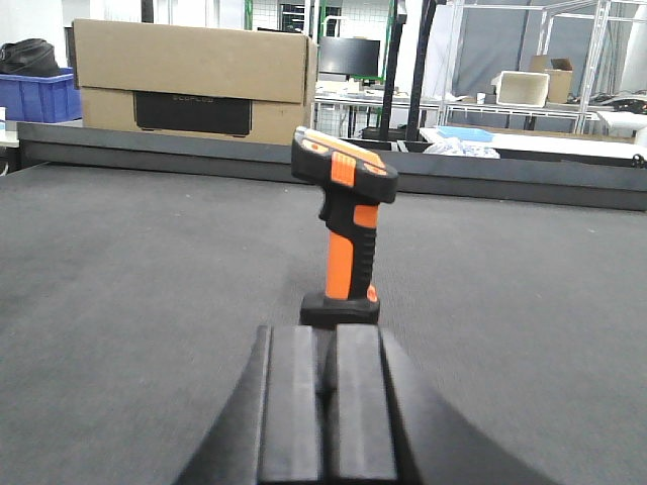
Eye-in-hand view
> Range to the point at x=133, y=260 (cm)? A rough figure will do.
Roughly 60 centimeters
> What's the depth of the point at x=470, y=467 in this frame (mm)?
Roughly 69 millimeters
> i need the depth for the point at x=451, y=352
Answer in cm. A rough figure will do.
Roughly 45 centimeters
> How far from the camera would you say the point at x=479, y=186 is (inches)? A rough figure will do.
Roughly 40 inches
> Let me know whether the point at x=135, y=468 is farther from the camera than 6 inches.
Yep
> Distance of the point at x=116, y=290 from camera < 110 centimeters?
Yep
